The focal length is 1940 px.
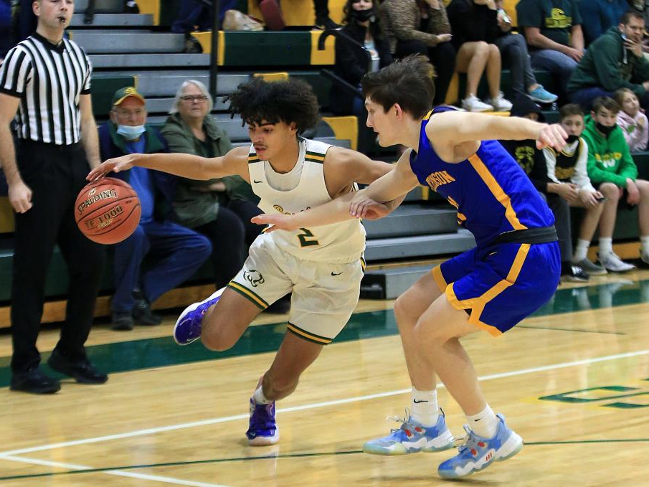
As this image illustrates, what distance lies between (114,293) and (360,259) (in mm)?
5280

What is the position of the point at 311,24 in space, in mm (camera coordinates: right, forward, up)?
(-129, 19437, 2199)

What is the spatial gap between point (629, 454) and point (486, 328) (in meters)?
0.88

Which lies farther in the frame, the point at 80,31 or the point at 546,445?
the point at 80,31

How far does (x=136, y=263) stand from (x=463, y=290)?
6.48 m

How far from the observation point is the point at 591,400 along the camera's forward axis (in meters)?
9.15

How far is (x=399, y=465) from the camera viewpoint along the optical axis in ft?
24.1

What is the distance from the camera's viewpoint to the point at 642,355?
11.1 m

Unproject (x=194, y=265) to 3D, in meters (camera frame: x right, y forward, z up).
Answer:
(-0.90, 13.48, -0.15)

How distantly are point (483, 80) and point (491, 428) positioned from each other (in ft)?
43.1

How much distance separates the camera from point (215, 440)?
26.4ft

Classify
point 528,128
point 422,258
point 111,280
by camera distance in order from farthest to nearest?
point 422,258 → point 111,280 → point 528,128

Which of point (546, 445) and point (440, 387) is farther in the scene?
point (440, 387)

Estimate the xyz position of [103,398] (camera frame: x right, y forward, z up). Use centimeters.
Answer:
(-110, 963, -77)

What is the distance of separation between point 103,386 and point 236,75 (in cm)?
754

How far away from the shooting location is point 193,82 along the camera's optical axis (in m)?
13.7

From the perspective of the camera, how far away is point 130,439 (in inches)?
320

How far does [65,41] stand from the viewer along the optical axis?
9981 mm

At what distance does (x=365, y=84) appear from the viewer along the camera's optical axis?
705 centimetres

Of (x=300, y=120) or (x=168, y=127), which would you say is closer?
(x=300, y=120)

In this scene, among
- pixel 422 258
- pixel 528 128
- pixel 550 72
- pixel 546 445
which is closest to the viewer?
pixel 528 128

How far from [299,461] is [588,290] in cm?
871

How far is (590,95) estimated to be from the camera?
19.4 m
